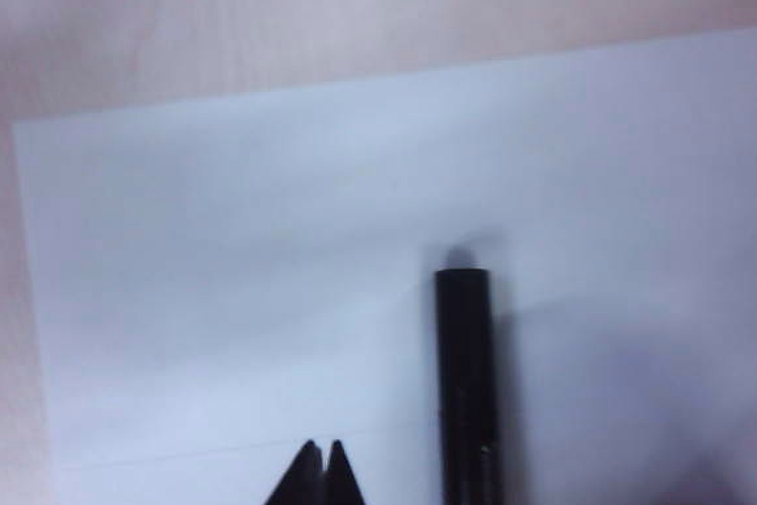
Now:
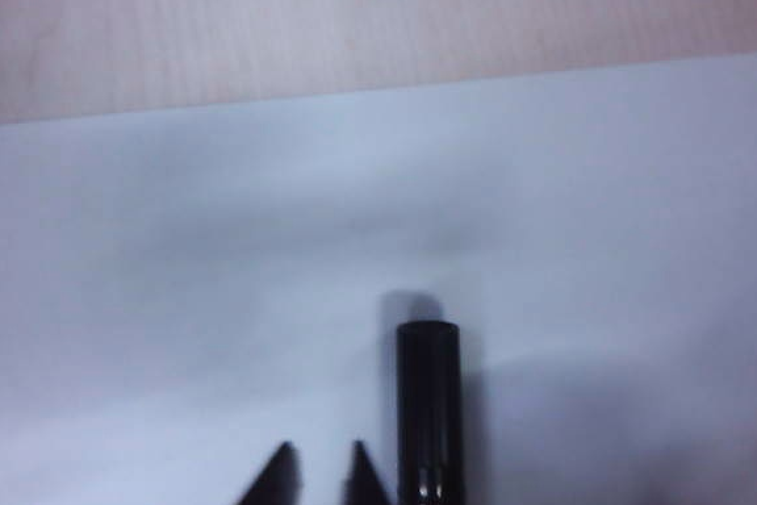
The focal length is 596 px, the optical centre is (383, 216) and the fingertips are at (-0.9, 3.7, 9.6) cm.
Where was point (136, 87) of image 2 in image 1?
[216, 77]
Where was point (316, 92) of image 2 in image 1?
[363, 75]
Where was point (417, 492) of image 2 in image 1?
[455, 412]
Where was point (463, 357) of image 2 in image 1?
[495, 299]
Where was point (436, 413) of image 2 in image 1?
[470, 342]
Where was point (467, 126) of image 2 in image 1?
[495, 100]
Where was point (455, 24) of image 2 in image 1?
[482, 13]
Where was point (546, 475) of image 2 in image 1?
[574, 406]
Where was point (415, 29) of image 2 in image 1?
[447, 18]
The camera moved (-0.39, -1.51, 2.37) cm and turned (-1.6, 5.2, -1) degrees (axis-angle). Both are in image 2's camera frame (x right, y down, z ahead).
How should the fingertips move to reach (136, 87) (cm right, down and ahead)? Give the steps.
Match in image 1: (216, 77)
Lens distortion: small
Without the rotation = (216, 77) rotated by (1.6, -5.2, 1) degrees = (157, 51)
Shift in y = 51 − 87 = -36 px
Pixels from centre = 51 − 216 = -165 px
Depth = (focal length × move down − pixels from centre × move ahead) ÷ shift = (596 × (-1.51) − (-165) × 2.37) ÷ (-36) = (-899.96 − (-391.05)) ÷ (-36) = -508.91 ÷ (-36) = 14.1 cm
Right of the camera = (x − centre x) × depth ÷ focal length = (136 − 383) × 14.1 ÷ 596 = -5.8 cm
Down from the camera = (y − centre y) × depth ÷ focal length = (87 − 216) × 14.1 ÷ 596 = -3.1 cm
Offset = (right, down, depth) − fingertips = (-5.8, -3.1, 14.1) − (-0.9, 3.7, 9.6) = (-4.9, -6.8, 4.5) cm
Is that point where the fingertips would close? no
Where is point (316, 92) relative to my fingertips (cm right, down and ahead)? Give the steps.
Match in image 1: (363, 75)
Lens distortion: small
Without the rotation = (363, 75) rotated by (1.6, -5.2, 1) degrees = (311, 55)
Shift in y = 55 − 92 = -37 px
Pixels from centre = 55 − 216 = -161 px
Depth = (focal length × move down − pixels from centre × move ahead) ÷ shift = (596 × (-1.51) − (-161) × 2.37) ÷ (-37) = (-899.96 − (-381.57)) ÷ (-37) = -518.39 ÷ (-37) = 14.0 cm
Right of the camera = (x − centre x) × depth ÷ focal length = (316 − 383) × 14.0 ÷ 596 = -1.6 cm
Down from the camera = (y − centre y) × depth ÷ focal length = (92 − 216) × 14.0 ÷ 596 = -2.9 cm
Offset = (right, down, depth) − fingertips = (-1.6, -2.9, 14.0) − (-0.9, 3.7, 9.6) = (-0.7, -6.6, 4.4) cm
Is that point where the fingertips would close? no
